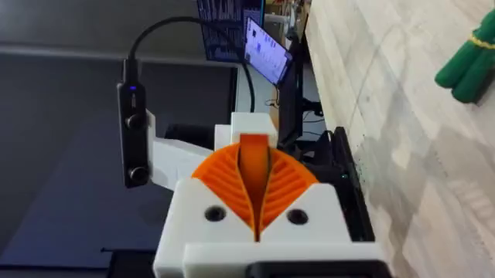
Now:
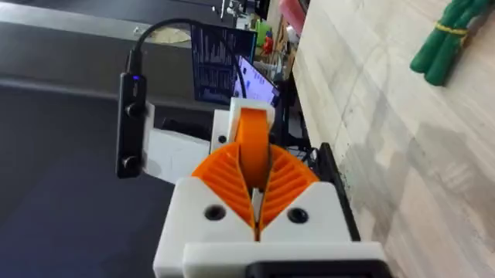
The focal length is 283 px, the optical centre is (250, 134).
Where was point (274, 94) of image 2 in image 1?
[287, 58]
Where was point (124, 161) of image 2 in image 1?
[131, 172]
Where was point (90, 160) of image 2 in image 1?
[112, 124]
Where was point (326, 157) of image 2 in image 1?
[340, 143]
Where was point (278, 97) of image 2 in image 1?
[291, 61]
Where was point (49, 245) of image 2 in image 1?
[88, 205]
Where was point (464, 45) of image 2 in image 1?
out of view
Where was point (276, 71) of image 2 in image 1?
[289, 24]
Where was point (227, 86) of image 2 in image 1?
[238, 44]
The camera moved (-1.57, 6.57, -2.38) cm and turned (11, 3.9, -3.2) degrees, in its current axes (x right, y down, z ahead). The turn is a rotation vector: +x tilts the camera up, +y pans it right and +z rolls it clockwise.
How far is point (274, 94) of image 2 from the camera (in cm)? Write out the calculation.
Match in image 1: (287, 58)
Lens distortion: small
With the camera's turn undone = (287, 58) rotated by (-11, -3.9, 3.2) degrees = (269, 116)
Parallax in y = 116 - 94 = 22 px
Pixels from centre = 116 - 134 = -18 px
Depth = (focal length * move down - pixels from centre * move ahead) / parallax = (283 * 6.57 - (-18) * (-2.38)) / 22 = (1859.31 - 42.84) / 22 = 1816.47 / 22 = 82.6 cm
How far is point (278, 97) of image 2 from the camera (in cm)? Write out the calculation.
Match in image 1: (291, 61)
Lens distortion: small
With the camera's turn undone = (291, 61) rotated by (-11, -3.9, 3.2) degrees = (273, 119)
Parallax in y = 119 - 97 = 22 px
Pixels from centre = 119 - 134 = -15 px
Depth = (focal length * move down - pixels from centre * move ahead) / parallax = (283 * 6.57 - (-15) * (-2.38)) / 22 = (1859.31 - 35.7) / 22 = 1823.61 / 22 = 82.9 cm
